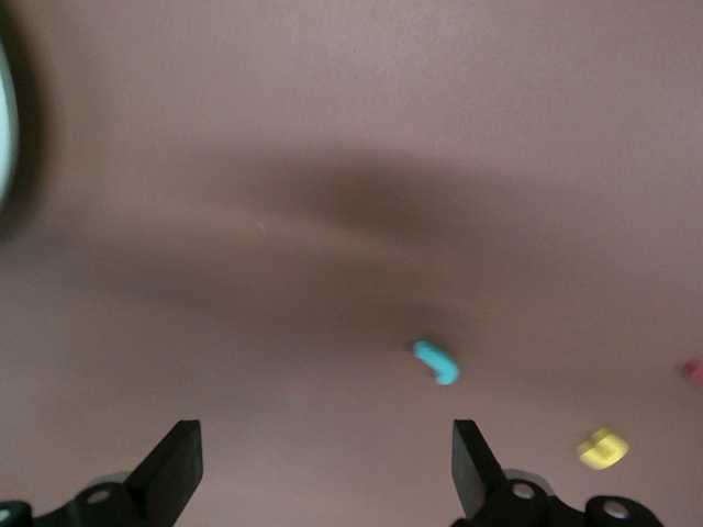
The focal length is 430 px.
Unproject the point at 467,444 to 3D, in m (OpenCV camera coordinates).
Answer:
(0.034, 0.054, 0.130)

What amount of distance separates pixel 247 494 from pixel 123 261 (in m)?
0.195

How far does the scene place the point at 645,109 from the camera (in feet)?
0.698

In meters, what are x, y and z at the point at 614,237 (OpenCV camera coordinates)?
(0.146, -0.017, 0.238)

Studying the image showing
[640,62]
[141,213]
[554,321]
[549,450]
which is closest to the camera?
[640,62]

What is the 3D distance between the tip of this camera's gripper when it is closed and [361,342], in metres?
0.105

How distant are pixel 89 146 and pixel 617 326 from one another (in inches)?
12.62

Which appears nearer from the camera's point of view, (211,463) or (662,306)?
(662,306)

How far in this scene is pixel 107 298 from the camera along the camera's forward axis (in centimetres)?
25.8

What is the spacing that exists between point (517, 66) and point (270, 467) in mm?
298

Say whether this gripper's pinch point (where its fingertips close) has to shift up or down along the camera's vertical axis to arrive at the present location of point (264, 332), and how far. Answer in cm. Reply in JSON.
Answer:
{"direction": "up", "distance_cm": 2.3}

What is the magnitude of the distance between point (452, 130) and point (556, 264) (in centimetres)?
9.9

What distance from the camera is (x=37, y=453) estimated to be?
30.7 centimetres

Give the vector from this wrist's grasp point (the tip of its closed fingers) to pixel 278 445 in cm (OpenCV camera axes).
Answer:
(-4.4, 6.3, 13.5)

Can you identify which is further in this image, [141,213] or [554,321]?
[554,321]

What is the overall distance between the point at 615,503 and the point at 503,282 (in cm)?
16.3

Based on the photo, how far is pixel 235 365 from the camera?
0.901ft

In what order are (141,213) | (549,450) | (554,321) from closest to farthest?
1. (141,213)
2. (554,321)
3. (549,450)

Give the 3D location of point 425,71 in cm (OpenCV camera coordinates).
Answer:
(3.5, -9.7, 20.9)

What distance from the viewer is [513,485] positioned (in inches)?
4.21

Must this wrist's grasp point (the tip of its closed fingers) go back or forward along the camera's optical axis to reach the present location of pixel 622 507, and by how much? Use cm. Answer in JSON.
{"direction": "back", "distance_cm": 7.0}

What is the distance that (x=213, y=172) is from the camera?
9.02 inches

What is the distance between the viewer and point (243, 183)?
231 mm

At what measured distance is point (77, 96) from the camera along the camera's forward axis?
0.215 m

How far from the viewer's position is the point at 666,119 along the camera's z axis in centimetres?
21.4

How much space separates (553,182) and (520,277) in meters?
0.056

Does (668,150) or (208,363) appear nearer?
(668,150)
